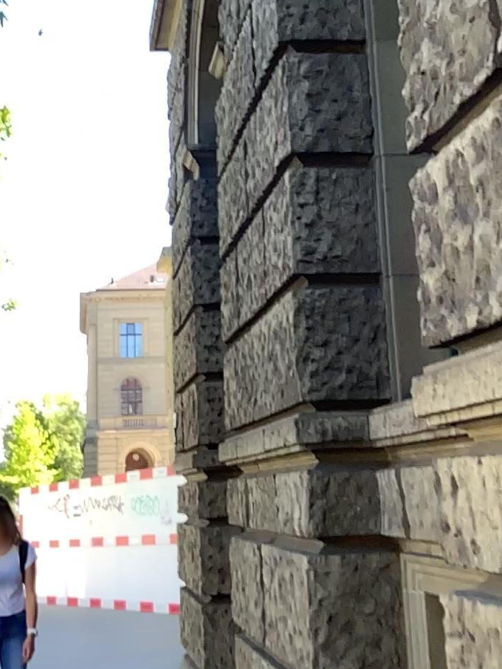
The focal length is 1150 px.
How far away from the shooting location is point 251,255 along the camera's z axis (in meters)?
4.94

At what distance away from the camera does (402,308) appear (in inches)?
178

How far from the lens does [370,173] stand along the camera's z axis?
4.72 m

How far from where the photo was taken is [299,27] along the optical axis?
187 inches

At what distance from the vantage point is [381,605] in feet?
14.8

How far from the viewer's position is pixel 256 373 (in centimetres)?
488

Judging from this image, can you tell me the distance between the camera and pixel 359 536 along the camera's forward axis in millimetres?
4466

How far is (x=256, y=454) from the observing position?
16.1 feet

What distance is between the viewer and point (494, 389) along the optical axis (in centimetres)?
237
